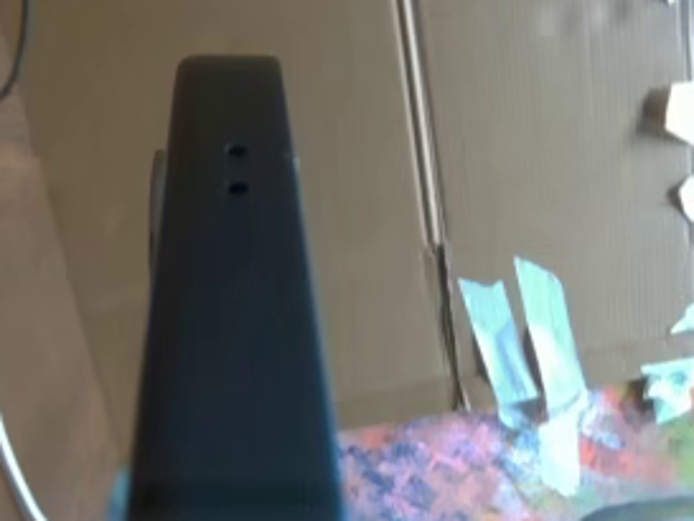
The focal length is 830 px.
Q1. The spot at 453,179 nearer to the lens than the spot at 57,385?
A1. nope

Q2. Camera distance of the spot at 301,494 in millimeters? Reply in plain English.
A2. 62 millimeters or so.

Q3. Depth estimate for the spot at 408,359, please. Give it in millimeters. Reply in plain English.
A3. It's 1039 millimeters away.

Q4. How far is the spot at 481,507 from where the picture was taken in millimeters? Reply in plain English.
A4. Somewhere near 1111 millimeters.

